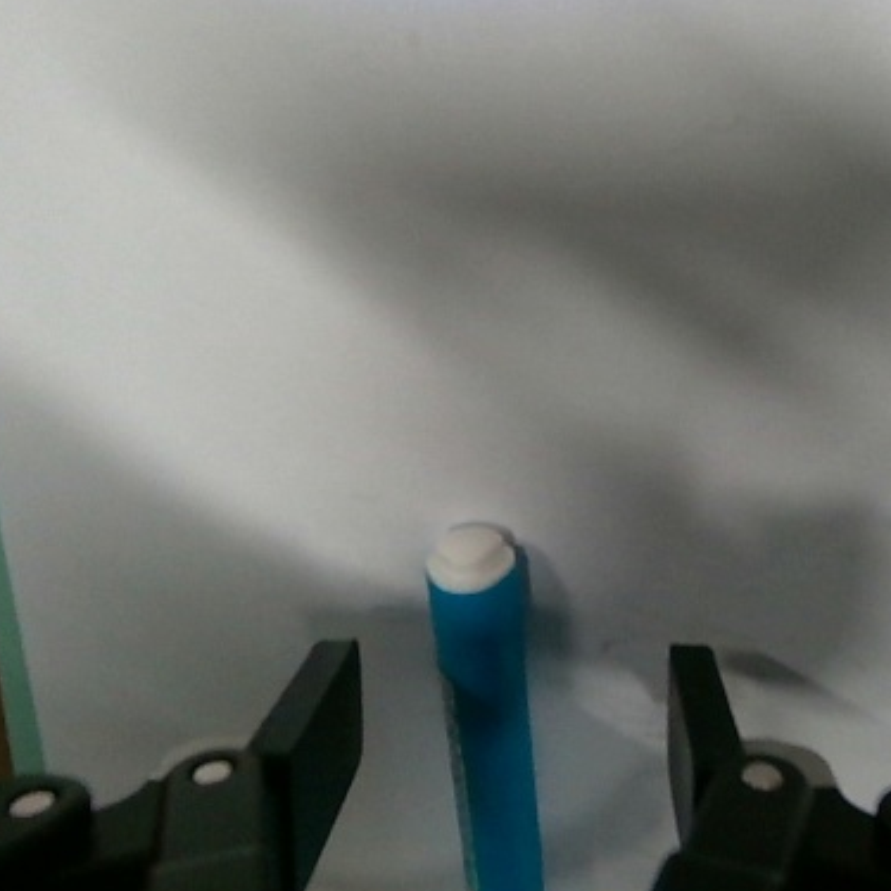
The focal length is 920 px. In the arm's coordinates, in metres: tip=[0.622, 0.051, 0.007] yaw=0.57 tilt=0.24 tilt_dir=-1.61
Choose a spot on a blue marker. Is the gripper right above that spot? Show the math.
Blue marker: at (476, 571)
Going straight down, the gripper lands at: (520, 695)
Gap right in the picture ≈ -0.007 m
Gap up in the picture ≈ 0.026 m
Picture right, in the arm's axes = (cos(yaw), sin(yaw)) = (cos(0.57), sin(0.57)) = (0.842, 0.540)
Picture up, in the arm's axes = (-sin(yaw), cos(yaw)) = (-0.540, 0.842)
Move = gap right × picture right + gap up × picture up = -0.007 × (0.842, 0.540) + 0.026 × (-0.540, 0.842) = (-0.020, 0.018) m
Target = tip + move = (0.622, 0.051) + (-0.020, 0.018) = (0.602, 0.069) m
Distance to move = √((-0.020)² + 0.018²) = 0.027 m
Lined up (within 0.02 m)? 0.027 ≥ 0.02, so no
